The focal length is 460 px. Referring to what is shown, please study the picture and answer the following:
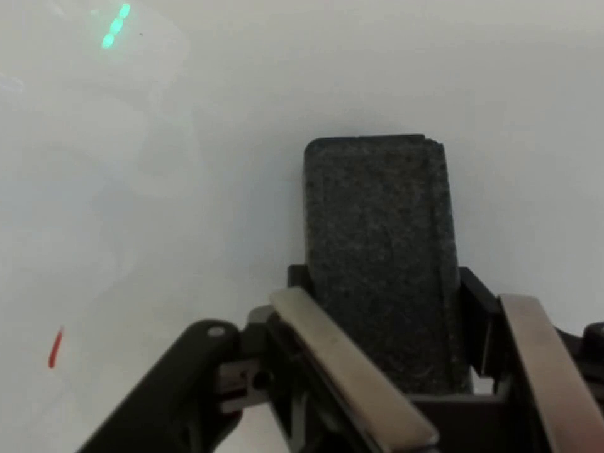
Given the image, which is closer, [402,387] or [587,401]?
[587,401]

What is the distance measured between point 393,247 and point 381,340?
3.0cm

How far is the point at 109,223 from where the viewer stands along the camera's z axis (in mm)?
195

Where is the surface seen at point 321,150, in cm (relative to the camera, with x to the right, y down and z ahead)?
(0.7, -2.6, 15.8)

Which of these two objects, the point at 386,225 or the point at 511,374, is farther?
the point at 386,225

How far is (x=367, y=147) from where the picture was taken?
159 mm

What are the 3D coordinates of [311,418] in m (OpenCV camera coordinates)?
(0.002, 0.041, 0.098)

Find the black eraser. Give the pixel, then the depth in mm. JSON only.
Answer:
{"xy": [379, 214], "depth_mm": 153}

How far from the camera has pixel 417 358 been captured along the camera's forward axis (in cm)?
14.2

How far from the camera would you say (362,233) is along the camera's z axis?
0.15 metres

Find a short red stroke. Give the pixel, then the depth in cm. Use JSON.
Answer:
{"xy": [55, 347], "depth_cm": 18.8}

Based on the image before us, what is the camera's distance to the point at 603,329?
0.12 meters

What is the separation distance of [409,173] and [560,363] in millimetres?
78

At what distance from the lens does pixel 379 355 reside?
0.14 meters

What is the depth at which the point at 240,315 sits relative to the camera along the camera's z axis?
18.7cm

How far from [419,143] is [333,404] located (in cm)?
10.2

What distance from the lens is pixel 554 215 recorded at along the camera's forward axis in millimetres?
190

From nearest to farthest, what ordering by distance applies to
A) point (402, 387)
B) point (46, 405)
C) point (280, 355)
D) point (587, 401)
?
1. point (587, 401)
2. point (280, 355)
3. point (402, 387)
4. point (46, 405)
